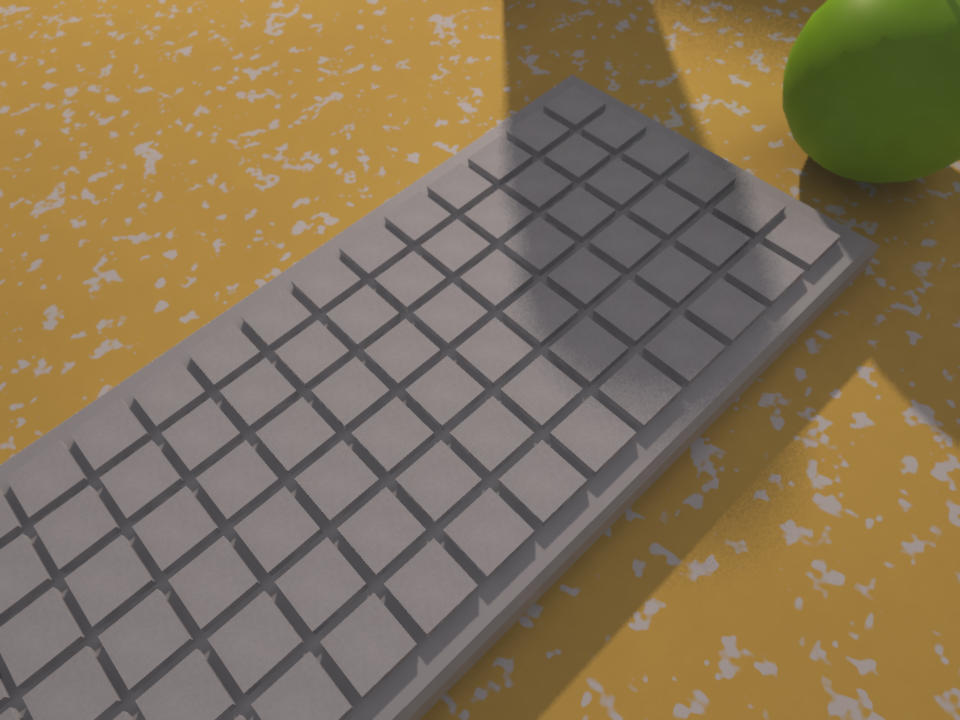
Tell me how far it is between point 429,566 and the keyboard near 403,429. In cm, please.
about 3.8 cm
Estimate the extra distance from the camera to point 305,303 compared with the keyboard near 403,429. In cm, please.
about 3.0 cm
Is point 362,595 nearer the camera than point 393,320, or is it the reverse?
point 362,595
